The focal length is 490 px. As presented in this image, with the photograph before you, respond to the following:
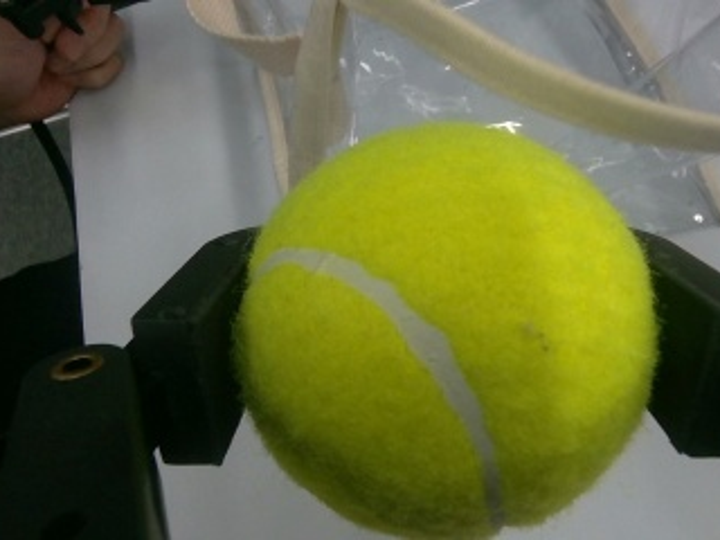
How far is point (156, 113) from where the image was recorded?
35.6cm

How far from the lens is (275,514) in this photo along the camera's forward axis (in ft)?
0.864

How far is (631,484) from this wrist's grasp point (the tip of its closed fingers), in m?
0.202

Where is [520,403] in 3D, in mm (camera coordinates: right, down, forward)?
(21, 17, 61)

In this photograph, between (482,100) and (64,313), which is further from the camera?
(64,313)

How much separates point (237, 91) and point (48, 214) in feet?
3.499

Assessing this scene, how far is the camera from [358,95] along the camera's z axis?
332mm

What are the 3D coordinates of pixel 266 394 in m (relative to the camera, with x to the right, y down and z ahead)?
(-0.014, 0.018, 0.073)

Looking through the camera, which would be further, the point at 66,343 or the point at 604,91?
the point at 66,343

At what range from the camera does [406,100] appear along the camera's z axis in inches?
12.82

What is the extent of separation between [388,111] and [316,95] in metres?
0.213

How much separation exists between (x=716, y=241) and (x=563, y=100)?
24.2cm

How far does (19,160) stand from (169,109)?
115.0 cm

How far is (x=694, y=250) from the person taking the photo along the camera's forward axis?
264 mm

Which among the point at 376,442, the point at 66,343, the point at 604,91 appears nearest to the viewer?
the point at 376,442

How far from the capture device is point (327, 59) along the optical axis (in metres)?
0.115

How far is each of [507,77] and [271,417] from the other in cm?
7.3

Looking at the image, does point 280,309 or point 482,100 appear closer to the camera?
point 280,309

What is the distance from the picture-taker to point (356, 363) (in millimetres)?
64

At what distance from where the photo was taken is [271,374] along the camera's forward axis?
2.84 inches

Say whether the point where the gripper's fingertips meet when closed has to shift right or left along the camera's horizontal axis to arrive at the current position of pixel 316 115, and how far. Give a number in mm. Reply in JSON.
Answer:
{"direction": "left", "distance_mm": 29}

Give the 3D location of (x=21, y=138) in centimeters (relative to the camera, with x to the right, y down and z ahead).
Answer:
(-83.8, -32.8, 127.6)

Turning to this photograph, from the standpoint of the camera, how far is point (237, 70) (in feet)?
1.167

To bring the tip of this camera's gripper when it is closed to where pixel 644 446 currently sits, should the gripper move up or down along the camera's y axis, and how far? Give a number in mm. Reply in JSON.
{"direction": "down", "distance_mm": 85}

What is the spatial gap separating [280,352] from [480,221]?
1.32 inches

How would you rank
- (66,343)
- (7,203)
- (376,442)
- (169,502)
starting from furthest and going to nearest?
(7,203) > (66,343) > (169,502) > (376,442)

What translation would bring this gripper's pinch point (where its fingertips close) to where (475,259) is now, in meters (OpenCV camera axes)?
(-0.002, -0.008, -0.048)
